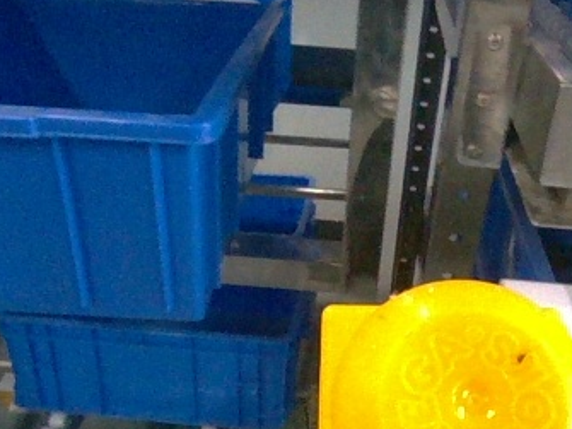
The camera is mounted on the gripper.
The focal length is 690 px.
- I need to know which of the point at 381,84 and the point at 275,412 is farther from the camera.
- The point at 275,412.
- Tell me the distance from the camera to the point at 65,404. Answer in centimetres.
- 105.4 cm.
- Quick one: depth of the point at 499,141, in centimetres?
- 60.4 cm.
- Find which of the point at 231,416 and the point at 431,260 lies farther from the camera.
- The point at 231,416.
